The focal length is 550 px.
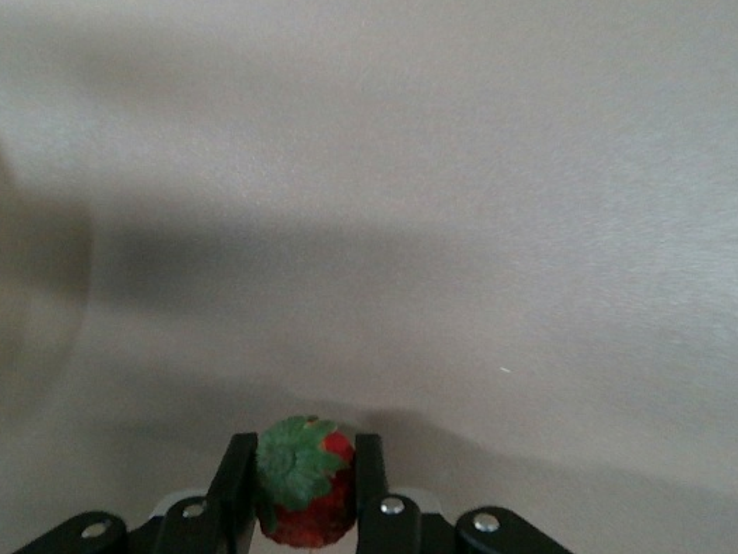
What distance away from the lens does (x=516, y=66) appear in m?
0.170

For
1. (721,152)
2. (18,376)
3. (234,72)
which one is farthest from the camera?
(18,376)

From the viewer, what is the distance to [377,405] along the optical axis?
182 mm

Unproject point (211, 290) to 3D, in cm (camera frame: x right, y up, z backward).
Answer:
(-5.6, -0.5, -19.2)

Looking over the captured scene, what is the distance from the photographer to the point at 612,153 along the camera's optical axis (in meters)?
0.166

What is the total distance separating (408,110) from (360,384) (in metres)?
0.092

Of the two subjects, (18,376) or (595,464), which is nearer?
(595,464)

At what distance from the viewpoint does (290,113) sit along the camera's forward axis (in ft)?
0.602

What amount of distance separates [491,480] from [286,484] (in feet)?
0.243

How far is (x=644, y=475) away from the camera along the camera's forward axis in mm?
169

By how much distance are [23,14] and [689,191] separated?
24.5cm

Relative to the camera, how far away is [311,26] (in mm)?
181

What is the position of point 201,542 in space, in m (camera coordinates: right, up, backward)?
(-0.033, -0.051, -0.105)

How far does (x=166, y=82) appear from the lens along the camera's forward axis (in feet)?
0.628

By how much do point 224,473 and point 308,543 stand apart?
27 mm

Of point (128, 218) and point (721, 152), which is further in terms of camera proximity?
point (128, 218)

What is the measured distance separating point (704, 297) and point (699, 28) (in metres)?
0.079

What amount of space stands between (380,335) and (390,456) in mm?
40

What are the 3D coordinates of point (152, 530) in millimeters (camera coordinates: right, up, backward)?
(-47, -55, -116)

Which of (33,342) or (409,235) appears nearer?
(409,235)

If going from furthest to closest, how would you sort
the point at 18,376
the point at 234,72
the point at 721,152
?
1. the point at 18,376
2. the point at 234,72
3. the point at 721,152

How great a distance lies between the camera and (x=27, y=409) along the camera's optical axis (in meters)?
0.208

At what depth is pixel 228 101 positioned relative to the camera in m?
0.187
